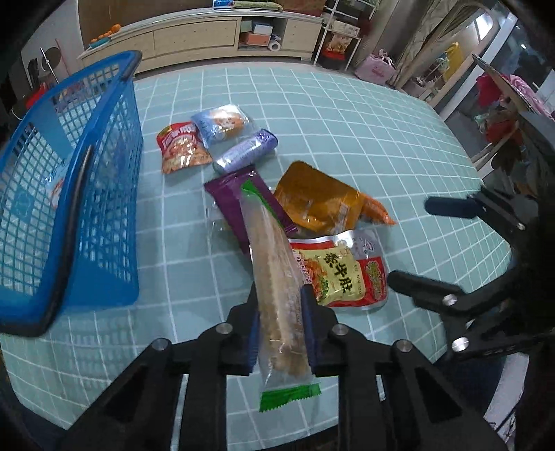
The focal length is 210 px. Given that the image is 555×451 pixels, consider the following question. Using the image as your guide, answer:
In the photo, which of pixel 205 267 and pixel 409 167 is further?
pixel 409 167

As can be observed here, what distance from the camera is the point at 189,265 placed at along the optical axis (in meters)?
0.178

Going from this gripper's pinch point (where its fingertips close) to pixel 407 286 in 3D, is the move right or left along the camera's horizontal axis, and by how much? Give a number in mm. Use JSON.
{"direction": "right", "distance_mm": 71}

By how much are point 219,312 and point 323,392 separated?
4.84 inches

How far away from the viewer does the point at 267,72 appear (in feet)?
1.078

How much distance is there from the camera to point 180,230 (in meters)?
0.188

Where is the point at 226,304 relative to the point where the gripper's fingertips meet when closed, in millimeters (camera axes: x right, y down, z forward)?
(-47, 27, 42)

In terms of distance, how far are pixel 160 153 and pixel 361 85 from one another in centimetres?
45.2

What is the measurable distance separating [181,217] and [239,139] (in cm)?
12.1

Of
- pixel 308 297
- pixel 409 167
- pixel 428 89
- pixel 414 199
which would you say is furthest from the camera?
pixel 428 89

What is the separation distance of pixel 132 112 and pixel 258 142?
14.7 centimetres

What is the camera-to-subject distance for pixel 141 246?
0.571 ft

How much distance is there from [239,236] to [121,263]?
3.92 inches

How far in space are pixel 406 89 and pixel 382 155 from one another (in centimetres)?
202.6

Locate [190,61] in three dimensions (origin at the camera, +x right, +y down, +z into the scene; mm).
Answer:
(-626, -1181, 1012)

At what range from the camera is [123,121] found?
12.9 centimetres

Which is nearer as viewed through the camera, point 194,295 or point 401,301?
point 194,295

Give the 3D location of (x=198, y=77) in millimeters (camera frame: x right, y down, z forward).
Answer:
(-151, -283, 290)

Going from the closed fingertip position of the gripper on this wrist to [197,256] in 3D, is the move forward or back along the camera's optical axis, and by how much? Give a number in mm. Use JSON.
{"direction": "forward", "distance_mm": 53}

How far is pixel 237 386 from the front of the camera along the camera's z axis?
14.6 centimetres

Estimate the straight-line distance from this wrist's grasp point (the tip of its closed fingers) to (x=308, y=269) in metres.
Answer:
0.044

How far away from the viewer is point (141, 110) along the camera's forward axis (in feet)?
0.787

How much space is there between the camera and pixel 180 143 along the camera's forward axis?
212mm

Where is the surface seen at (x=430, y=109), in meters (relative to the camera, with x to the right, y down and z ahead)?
(0.479, -0.394, 0.468)

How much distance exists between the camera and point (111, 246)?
0.112 m

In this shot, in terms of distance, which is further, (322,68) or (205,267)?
(322,68)

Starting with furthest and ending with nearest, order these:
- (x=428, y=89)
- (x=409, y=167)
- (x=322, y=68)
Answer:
(x=428, y=89) > (x=322, y=68) > (x=409, y=167)
